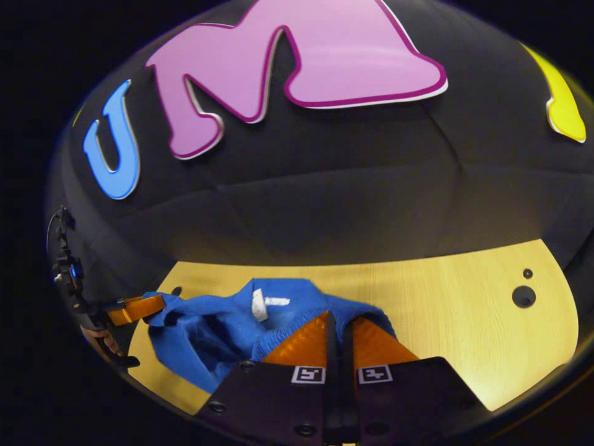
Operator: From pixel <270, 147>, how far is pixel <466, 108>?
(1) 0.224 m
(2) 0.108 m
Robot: 1
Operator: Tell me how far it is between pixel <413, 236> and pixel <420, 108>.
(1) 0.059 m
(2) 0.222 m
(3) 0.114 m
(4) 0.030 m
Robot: 2
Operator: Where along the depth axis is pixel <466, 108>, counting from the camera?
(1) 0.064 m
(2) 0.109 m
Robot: 2
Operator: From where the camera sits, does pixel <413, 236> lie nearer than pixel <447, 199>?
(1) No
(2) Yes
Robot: 1
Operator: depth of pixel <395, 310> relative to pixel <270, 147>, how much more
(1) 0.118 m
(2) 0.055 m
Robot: 2
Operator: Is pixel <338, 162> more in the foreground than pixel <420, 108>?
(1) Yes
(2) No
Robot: 2
